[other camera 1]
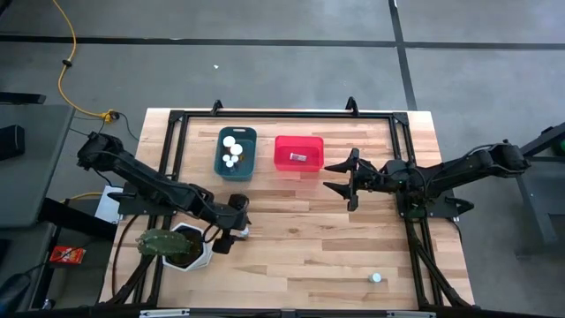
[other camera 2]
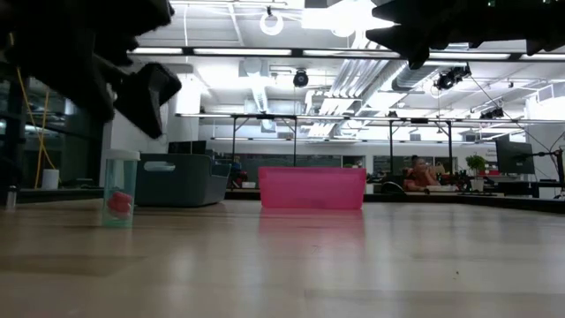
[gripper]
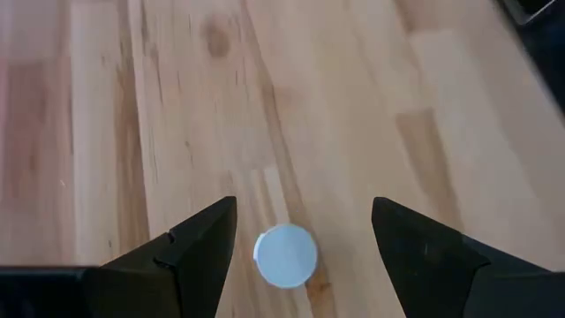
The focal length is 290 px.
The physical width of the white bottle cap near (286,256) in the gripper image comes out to 2.6 cm.
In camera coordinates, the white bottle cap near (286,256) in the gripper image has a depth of 12.3 cm.
